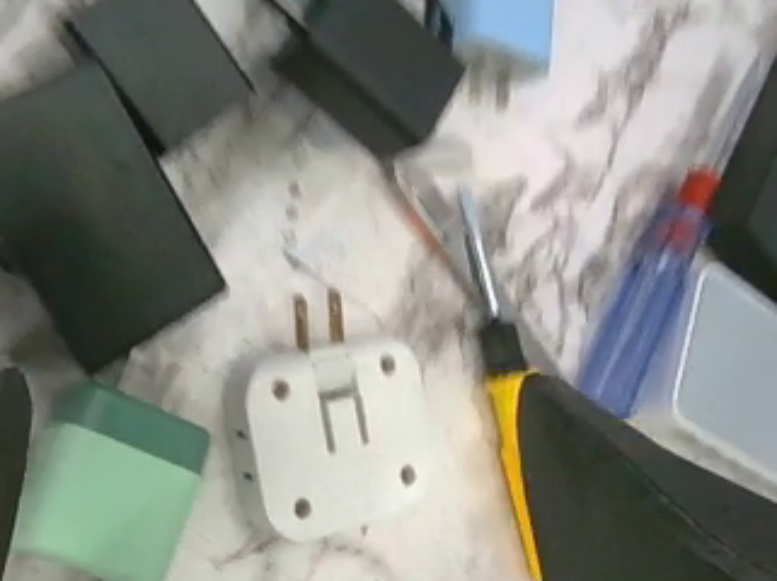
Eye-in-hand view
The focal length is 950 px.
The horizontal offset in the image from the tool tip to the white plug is 1.5 centimetres right.
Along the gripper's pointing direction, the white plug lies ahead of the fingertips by 7.1 centimetres.
